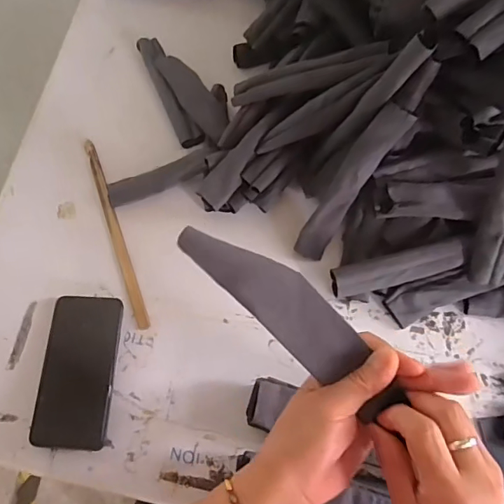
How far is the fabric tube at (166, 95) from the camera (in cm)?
64.7
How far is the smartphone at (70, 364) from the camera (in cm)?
52.1
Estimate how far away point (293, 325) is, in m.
0.334
